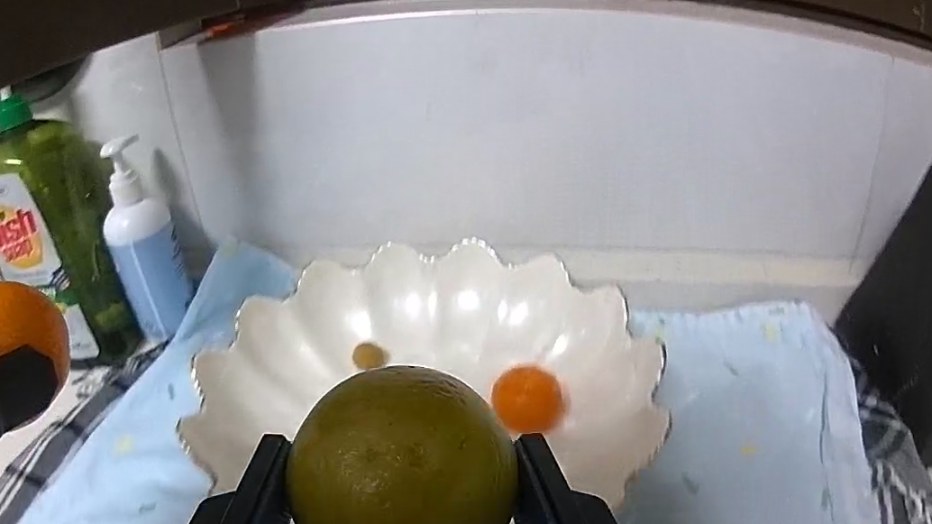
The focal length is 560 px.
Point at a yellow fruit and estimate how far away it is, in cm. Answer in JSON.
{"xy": [401, 479], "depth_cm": 9.2}
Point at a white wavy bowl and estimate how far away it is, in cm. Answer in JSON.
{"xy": [471, 316], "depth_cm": 42.2}
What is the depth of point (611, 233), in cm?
42.1
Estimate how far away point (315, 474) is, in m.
0.10
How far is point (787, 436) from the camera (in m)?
0.30
